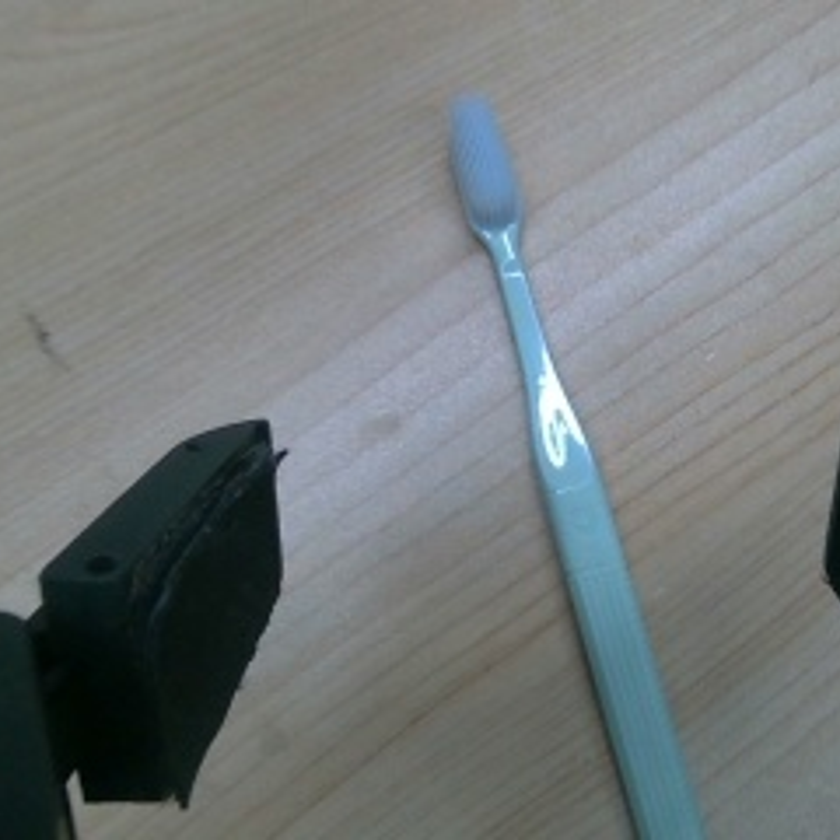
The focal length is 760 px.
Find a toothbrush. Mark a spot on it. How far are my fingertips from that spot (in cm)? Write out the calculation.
Where the fingertips would meet: pixel (541, 470), depth ≈ 11.4 cm
Toothbrush: pixel (568, 509), depth ≈ 15.7 cm
Ahead = object depth - fingertip depth = 15.7 - 11.4 = 4.3 cm
Right of the fingertips ≈ 0.9 cm
Down from the fingertips ≈ 1.1 cm
Total distance = √(ahead² + right² + down²) = √(4.3² + 0.9² + 1.1²) = 4.5 cm
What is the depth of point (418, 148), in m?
0.174
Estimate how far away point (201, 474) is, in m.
0.080
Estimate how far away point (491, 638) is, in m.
0.159
